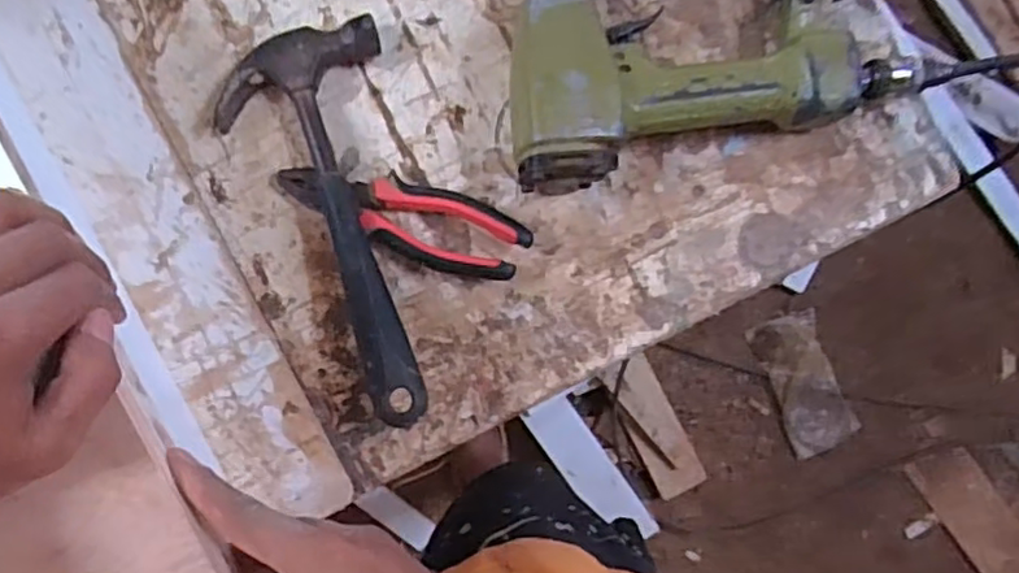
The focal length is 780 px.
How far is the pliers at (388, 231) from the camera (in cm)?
49.5
